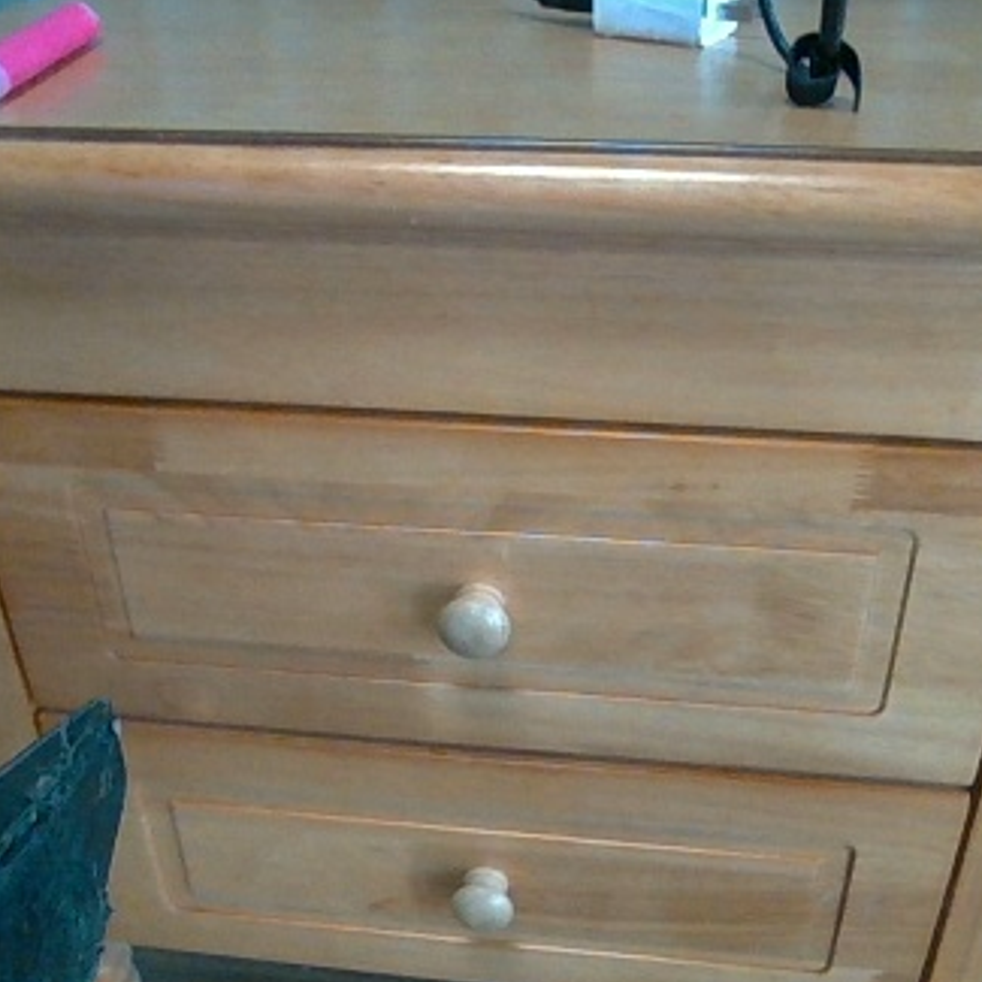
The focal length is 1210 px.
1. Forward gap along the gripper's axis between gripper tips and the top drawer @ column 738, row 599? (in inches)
Around 10.4 in
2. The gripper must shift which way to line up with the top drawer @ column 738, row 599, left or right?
Right
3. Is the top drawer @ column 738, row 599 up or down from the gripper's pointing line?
Down
